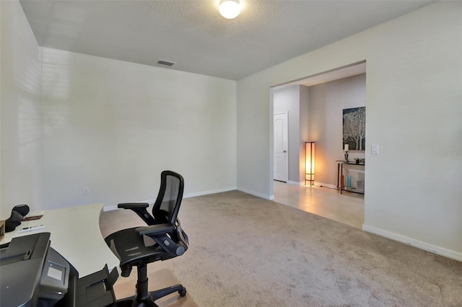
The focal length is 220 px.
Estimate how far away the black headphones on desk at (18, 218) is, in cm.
153.6
